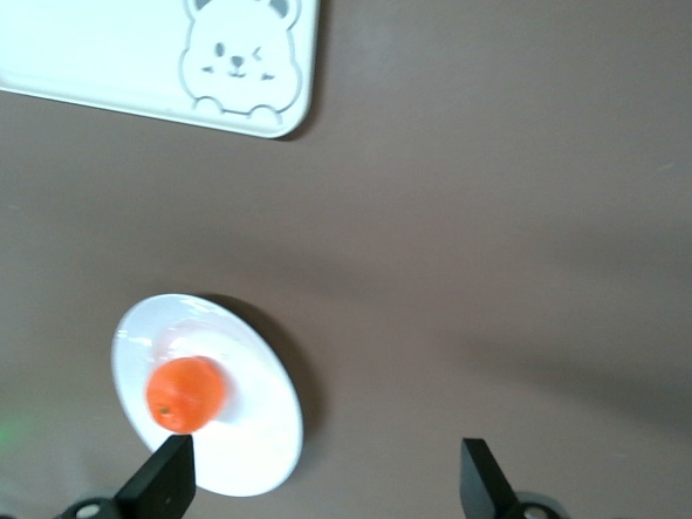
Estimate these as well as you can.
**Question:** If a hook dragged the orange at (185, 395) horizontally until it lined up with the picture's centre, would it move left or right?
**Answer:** right

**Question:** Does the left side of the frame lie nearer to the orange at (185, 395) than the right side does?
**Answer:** yes

